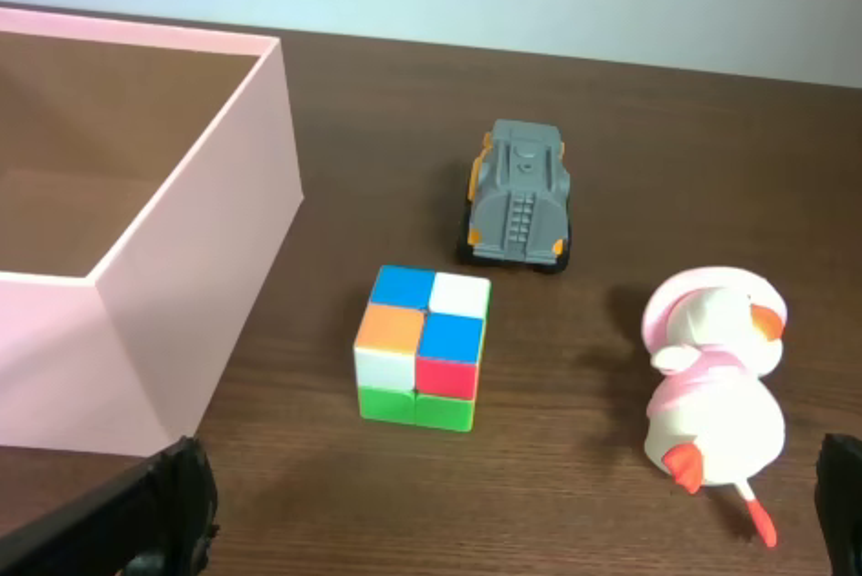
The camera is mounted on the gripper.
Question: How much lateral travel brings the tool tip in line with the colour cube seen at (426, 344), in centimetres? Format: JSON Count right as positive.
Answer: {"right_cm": -3.0}

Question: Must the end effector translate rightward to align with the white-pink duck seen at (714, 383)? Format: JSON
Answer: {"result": true}

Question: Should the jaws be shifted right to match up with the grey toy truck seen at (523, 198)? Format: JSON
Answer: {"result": true}

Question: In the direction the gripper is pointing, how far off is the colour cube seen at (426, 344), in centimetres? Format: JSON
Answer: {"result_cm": 12.9}

